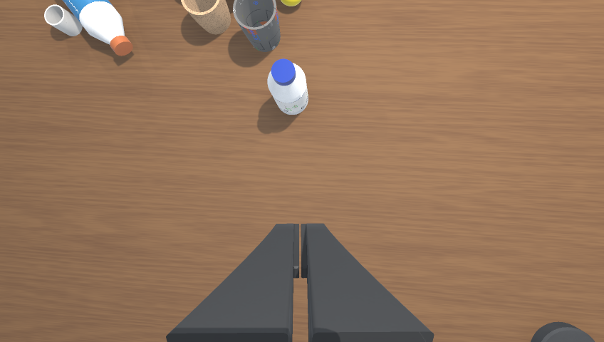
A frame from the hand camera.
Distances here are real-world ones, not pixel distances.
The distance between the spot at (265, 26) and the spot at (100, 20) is 0.271 meters.
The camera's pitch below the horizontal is 86°.
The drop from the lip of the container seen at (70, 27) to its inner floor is 0.034 meters.
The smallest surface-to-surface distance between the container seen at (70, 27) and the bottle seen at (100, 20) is 0.007 meters.
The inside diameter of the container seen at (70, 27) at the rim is 0.030 meters.
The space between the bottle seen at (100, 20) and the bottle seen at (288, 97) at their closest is 0.250 meters.
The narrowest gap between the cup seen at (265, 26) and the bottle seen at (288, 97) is 0.059 meters.
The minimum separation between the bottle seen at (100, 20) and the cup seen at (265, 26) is 0.189 meters.
